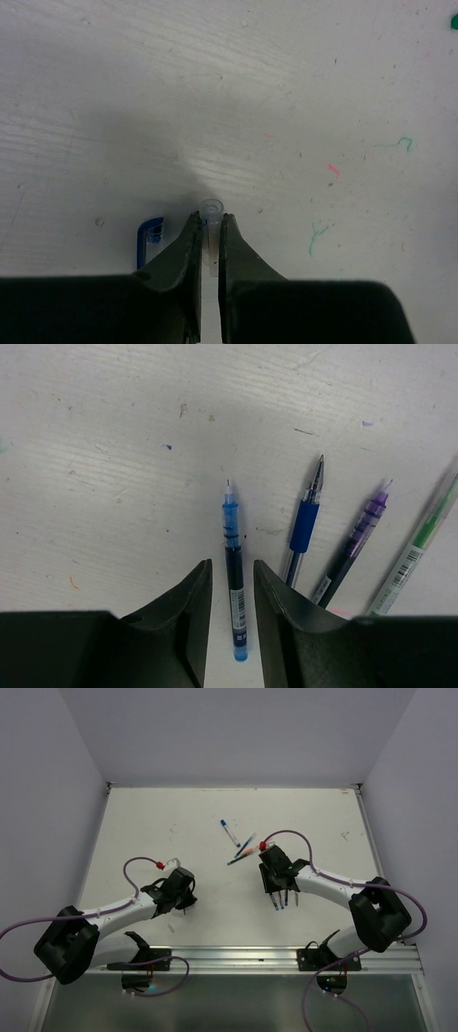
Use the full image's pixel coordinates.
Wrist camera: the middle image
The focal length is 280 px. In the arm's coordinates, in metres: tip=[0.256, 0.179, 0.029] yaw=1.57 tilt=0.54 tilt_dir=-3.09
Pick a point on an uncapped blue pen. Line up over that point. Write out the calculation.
Uncapped blue pen: pixel (233, 552)
Spot straight below the gripper: (232, 544)
Offset right in the image ≈ 0.001 m
Offset up in the image ≈ -0.004 m
Image right, in the arm's axes = (cos(yaw), sin(yaw)) = (cos(1.57), sin(1.57)) = (0.001, 1.000)
Image up, in the arm's axes = (-sin(yaw), cos(yaw)) = (-1.000, 0.001)
Move = offset right × image right + offset up × image up = 0.001 × (0.001, 1.000) + (-0.004) × (-1.000, 0.001) = (0.004, 0.001) m
Target = tip + move = (0.256, 0.179) + (0.004, 0.001) = (0.260, 0.180) m
Length of the move = √(0.004² + 0.001²) = 0.004 m
Lined up to begin with (within 0.02 m)? 0.004 < 0.02, so yes
